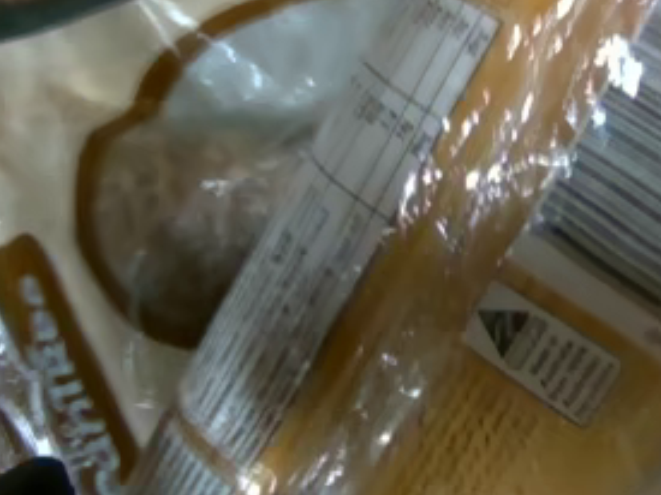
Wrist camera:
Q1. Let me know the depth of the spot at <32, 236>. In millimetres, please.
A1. 178 millimetres

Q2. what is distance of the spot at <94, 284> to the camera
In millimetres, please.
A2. 174 millimetres

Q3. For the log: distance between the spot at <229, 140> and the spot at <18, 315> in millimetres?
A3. 59 millimetres

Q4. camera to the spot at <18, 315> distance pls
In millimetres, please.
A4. 181 millimetres

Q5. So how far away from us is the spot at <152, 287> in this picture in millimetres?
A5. 170 millimetres

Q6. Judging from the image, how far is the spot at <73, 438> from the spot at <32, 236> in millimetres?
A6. 44 millimetres

